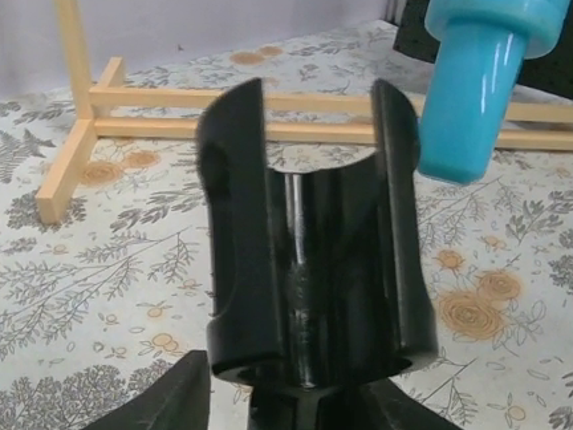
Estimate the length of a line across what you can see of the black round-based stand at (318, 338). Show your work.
Physical size ≈ 3.8 cm
Edges: (208, 337), (436, 340)
Size in the image = sqrt((436 - 208)^2 + (340 - 337)^2) = 228 px
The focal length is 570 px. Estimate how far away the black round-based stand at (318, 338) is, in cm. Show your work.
Distance from the camera = focal length * physical size / size in the image = 570 * 3.8 / 228 = 9.5 cm
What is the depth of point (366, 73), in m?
0.665
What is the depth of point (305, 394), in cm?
10.3
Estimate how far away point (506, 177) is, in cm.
50.3
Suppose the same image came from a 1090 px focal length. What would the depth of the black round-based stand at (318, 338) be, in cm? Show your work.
Distance from the camera = focal length * physical size / size in the image = 1090 * 3.8 / 228 = 18.2 cm
